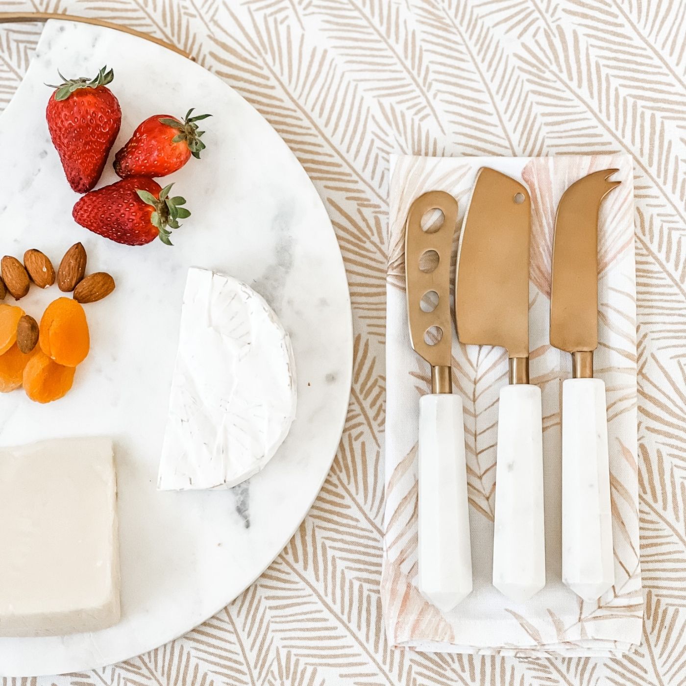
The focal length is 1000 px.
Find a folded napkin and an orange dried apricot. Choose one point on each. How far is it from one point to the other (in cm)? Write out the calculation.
Folded napkin: pixel (481, 411), depth ≈ 47.3 cm
Orange dried apricot: pixel (64, 332), depth ≈ 46.1 cm
Offset across the image ≈ 19.7 cm
Depth offset = 47.3 - 46.1 = 1.2 cm
Total distance = √(offset across the image² + depth offset²) = √(19.7² + 1.2²) = 19.7 cm
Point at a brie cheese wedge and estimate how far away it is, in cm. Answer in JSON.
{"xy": [225, 386], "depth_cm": 44.7}
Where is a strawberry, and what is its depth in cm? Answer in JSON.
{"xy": [84, 127], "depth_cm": 45.2}
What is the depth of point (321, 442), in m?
0.47
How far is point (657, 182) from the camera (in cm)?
48.9
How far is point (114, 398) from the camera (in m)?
0.47
